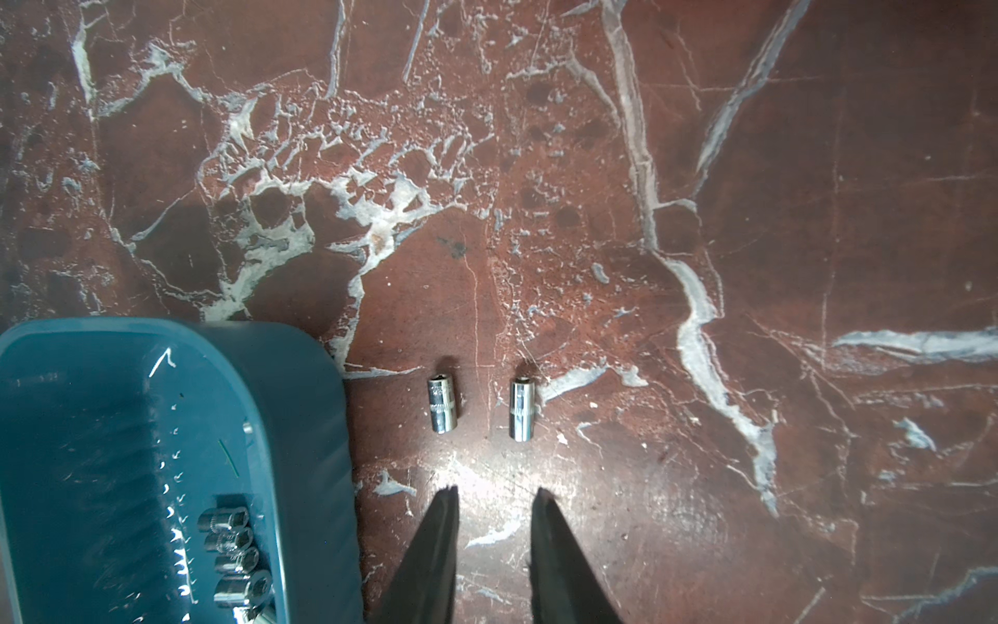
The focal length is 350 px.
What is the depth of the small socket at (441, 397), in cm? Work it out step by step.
Physical size: about 2.7 cm
Edges: (439, 374), (445, 432)
Apparent size = sqrt((445 - 439)^2 + (432 - 374)^2) = 58 px
Distance from the camera = focal length * physical size / apparent size = 350 * 2.7 / 58 = 16.3 cm
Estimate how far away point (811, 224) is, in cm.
13.9
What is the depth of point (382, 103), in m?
0.173
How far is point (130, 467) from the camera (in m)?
0.212
